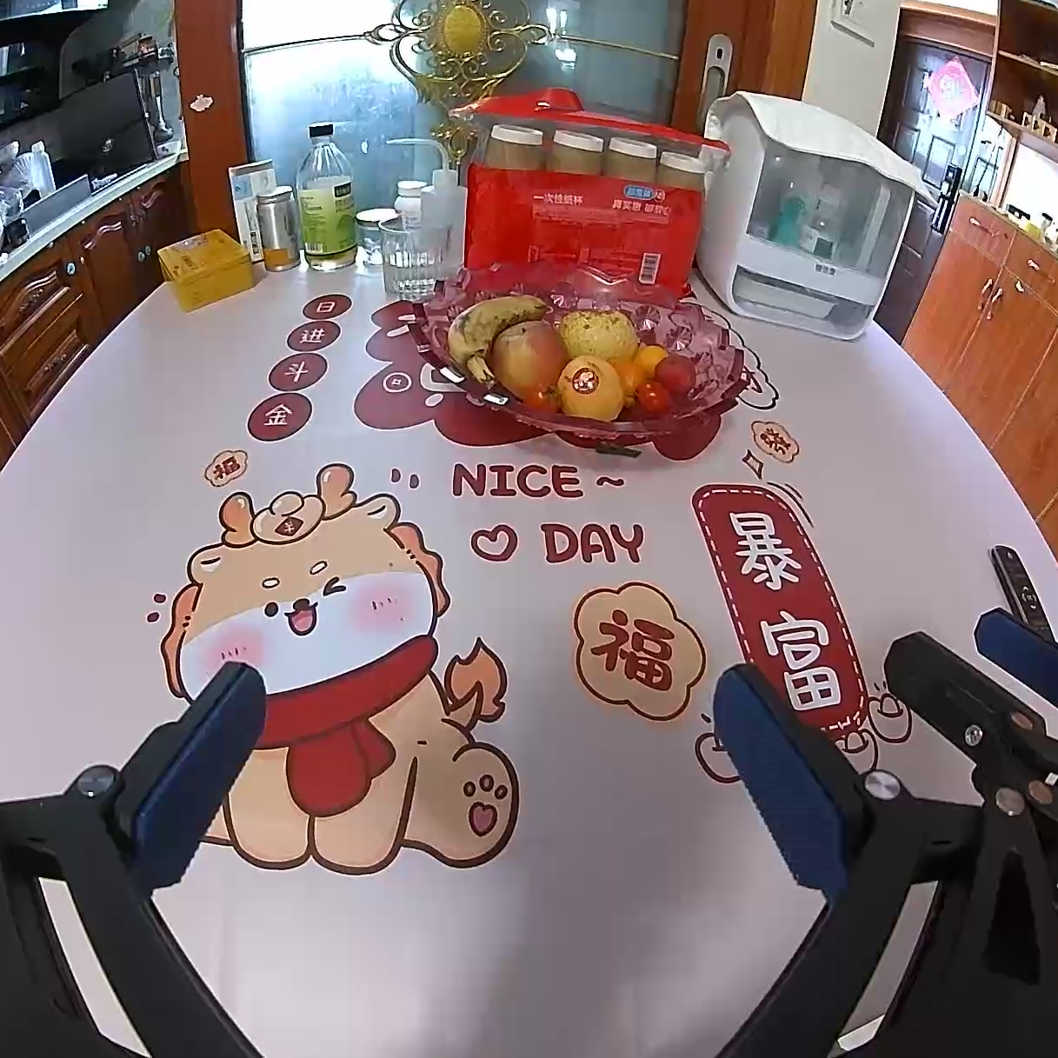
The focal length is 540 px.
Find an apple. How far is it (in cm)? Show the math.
Location: (529, 355)
Edges: (497, 337), (557, 377)
Apparent size = √((557 − 497)² + (377 − 337)²) = 72 px
Physical size ≈ 5.8 cm
Distance from the camera = focal length × physical size ÷ apparent size = 540 × 5.8 ÷ 72 = 43.5 cm
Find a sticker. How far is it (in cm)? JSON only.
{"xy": [589, 387], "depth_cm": 38.5}
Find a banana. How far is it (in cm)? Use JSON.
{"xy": [488, 324], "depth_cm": 41.7}
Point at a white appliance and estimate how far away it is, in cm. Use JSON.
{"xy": [809, 216], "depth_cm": 49.3}
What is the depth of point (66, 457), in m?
0.386
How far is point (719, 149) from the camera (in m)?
0.486
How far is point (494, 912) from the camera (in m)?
0.201
